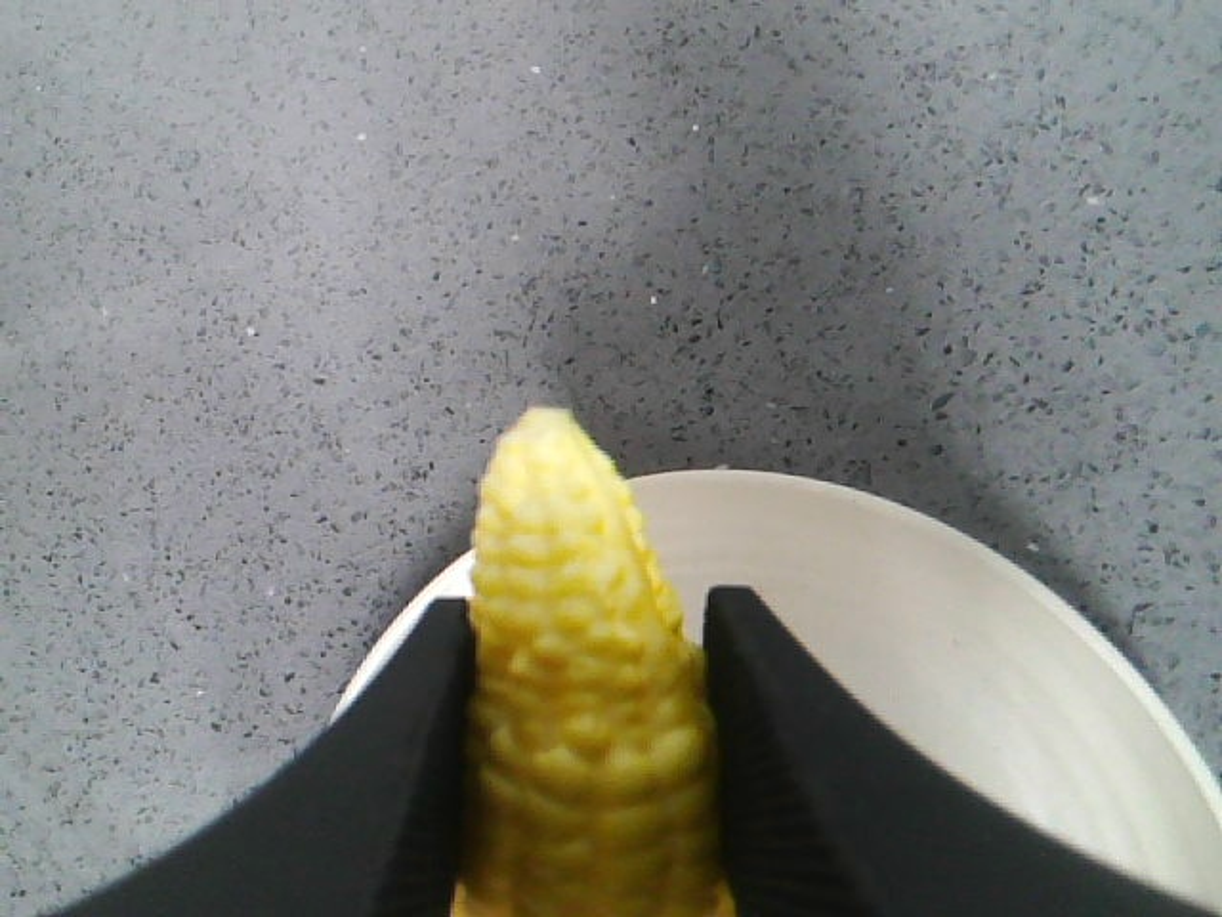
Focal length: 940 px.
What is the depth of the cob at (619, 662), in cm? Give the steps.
True size ≈ 2.4 cm
Edges: (478, 662), (701, 662)
Size in pixels = 701 − 478 = 223 px
Distance from the camera = focal length × true size / size in pixels = 940 × 2.4 / 223 = 10.1 cm
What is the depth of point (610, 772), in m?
0.09
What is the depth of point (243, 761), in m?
0.25
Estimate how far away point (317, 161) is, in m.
0.28
